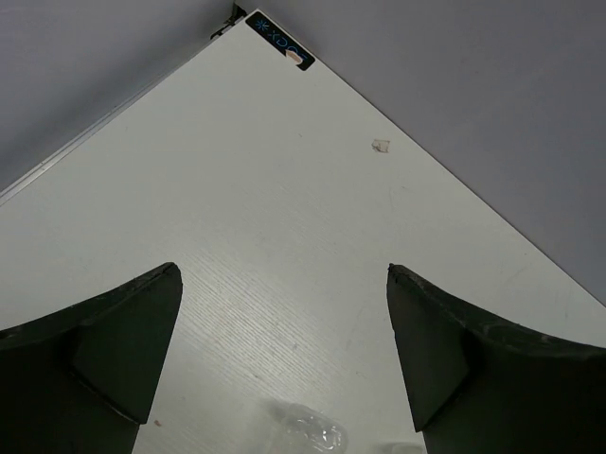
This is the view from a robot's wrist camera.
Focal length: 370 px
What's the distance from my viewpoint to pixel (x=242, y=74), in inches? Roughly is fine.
roughly 20 in
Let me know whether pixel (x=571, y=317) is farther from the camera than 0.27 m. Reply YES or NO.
YES
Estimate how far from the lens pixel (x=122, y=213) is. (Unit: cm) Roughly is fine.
roughly 39 cm
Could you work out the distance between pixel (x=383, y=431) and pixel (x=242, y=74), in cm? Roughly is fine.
roughly 47 cm
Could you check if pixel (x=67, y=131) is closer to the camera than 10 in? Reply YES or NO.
NO
